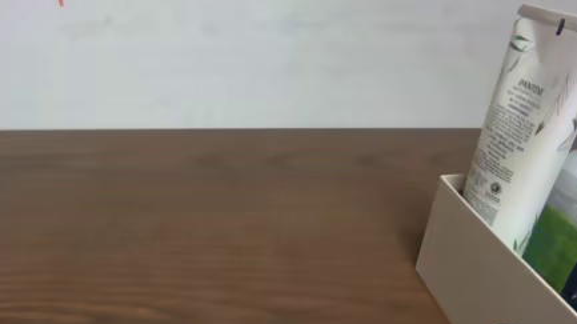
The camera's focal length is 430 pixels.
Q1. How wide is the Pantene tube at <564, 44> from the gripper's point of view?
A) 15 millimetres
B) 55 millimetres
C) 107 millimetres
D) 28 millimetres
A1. B)

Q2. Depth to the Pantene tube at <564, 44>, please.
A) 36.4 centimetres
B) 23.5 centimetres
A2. B)

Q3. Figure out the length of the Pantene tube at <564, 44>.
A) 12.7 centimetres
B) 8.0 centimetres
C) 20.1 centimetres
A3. A)

